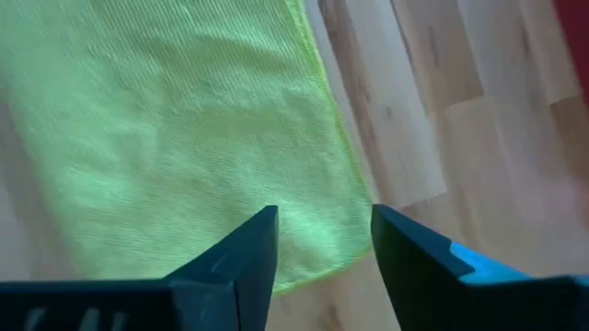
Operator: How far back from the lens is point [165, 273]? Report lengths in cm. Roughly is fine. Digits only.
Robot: 16
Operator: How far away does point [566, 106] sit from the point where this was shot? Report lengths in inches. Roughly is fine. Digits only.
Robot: 8
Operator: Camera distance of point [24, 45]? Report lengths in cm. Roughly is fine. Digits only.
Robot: 15
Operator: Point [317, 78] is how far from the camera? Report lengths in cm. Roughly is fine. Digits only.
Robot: 17
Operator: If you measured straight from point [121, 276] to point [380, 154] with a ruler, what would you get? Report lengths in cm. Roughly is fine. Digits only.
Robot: 15
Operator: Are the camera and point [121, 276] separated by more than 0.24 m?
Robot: No.
